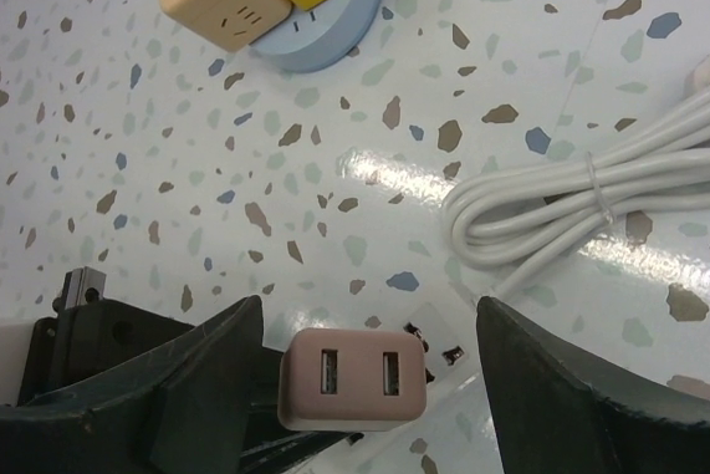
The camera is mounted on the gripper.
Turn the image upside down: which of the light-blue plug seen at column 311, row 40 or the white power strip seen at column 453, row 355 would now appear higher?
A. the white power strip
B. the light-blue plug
A. the white power strip
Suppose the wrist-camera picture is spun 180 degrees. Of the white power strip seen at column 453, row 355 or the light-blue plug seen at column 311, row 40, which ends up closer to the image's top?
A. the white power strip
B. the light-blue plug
A. the white power strip
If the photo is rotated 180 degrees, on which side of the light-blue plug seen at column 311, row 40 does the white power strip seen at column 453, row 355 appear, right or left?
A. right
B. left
B. left
